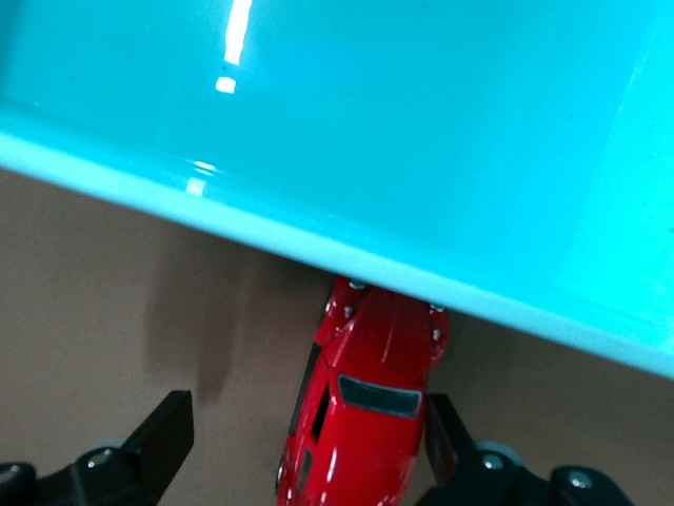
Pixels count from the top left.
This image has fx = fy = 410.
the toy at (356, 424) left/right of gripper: right
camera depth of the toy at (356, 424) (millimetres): 132
